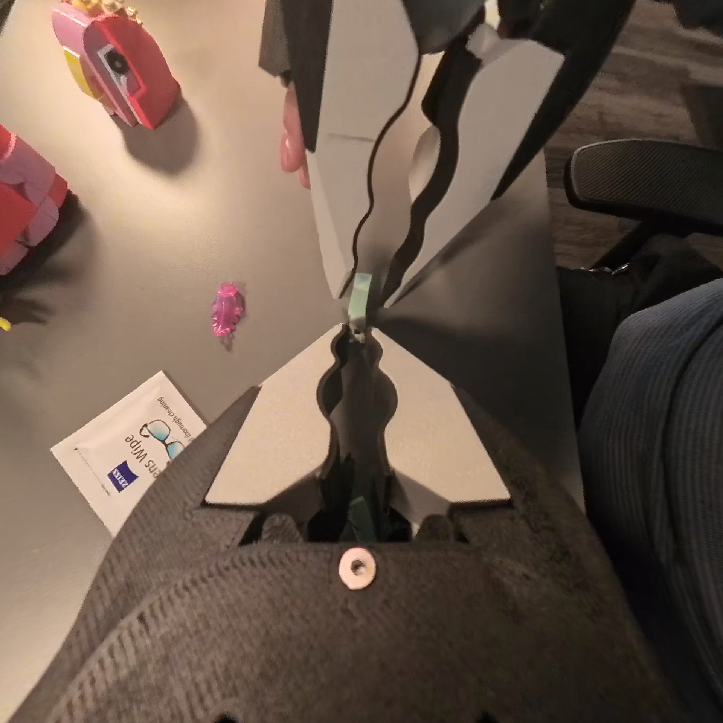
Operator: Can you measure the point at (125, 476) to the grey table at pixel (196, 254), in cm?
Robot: 10.7cm
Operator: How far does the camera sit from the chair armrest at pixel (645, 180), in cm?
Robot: 29.9cm
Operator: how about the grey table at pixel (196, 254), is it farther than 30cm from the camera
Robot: no
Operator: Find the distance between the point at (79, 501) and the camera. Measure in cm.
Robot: 12.2cm
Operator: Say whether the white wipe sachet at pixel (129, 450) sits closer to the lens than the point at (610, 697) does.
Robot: no
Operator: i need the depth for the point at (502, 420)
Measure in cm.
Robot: 15.3cm
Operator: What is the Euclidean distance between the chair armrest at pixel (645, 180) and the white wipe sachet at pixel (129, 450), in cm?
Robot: 46.7cm
